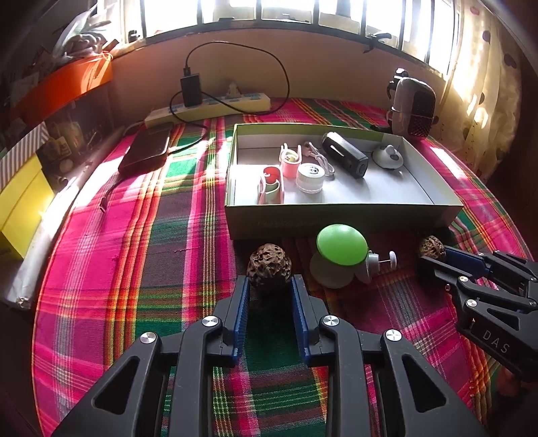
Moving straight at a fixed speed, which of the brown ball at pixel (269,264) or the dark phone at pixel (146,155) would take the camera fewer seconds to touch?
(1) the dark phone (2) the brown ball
(2) the brown ball
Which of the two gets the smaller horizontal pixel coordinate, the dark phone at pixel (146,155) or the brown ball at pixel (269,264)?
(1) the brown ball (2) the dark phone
(2) the dark phone
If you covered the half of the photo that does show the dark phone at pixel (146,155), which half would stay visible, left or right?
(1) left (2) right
(2) right
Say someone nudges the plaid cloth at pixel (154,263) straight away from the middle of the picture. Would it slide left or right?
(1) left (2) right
(1) left
